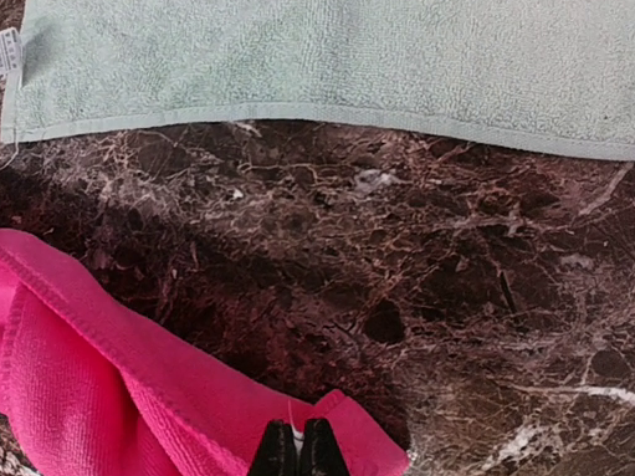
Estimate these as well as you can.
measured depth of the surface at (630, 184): 0.142 metres
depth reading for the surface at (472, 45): 0.151 metres
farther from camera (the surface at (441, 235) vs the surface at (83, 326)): the surface at (441, 235)
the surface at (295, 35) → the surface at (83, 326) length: 0.137 metres
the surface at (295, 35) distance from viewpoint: 0.161 metres
